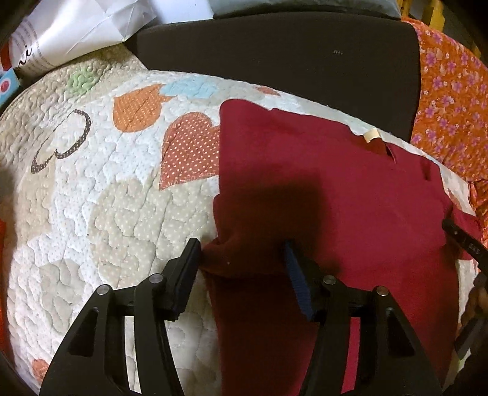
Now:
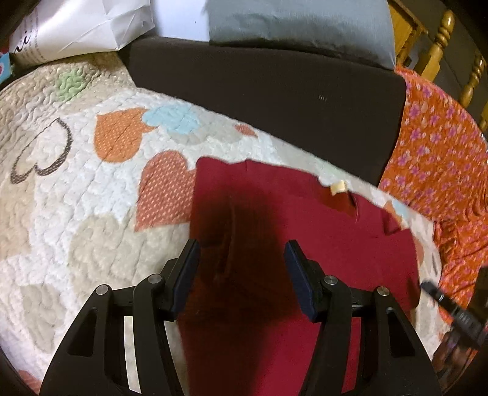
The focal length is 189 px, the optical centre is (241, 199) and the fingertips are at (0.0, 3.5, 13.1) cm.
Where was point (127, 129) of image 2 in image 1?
[145, 102]
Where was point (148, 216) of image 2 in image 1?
[173, 173]
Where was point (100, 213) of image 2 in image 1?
[122, 178]
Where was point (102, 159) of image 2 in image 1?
[122, 131]
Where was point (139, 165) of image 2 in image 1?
[160, 129]
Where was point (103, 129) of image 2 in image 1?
[121, 107]
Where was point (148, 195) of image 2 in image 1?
[172, 154]
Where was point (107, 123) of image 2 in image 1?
[125, 101]
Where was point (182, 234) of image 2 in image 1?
[211, 187]
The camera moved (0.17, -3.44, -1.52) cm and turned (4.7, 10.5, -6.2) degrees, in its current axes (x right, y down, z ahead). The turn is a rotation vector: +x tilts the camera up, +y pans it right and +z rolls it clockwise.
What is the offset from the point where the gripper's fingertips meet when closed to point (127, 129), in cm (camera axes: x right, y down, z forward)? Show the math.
In image 1: (145, 102)
Lens distortion: too large to triangulate
Depth by eye: about 20.1 cm
Right of the camera: about -14.9 cm
Down from the camera: about -9.1 cm
Offset = (right, down, depth) - fingertips = (-14.9, -9.1, 20.1) - (0.0, 3.5, 13.1) = (-14.9, -12.6, 7.0) cm
Between the fingers? no
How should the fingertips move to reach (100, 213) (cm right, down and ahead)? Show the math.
In image 1: (122, 178)
Lens distortion: too large to triangulate
Depth by eye: about 14.4 cm
Right of the camera: about -13.5 cm
Down from the camera: about 1.3 cm
Offset = (right, down, depth) - fingertips = (-13.5, 1.3, 14.4) - (0.0, 3.5, 13.1) = (-13.5, -2.2, 1.3) cm
Between the fingers? no
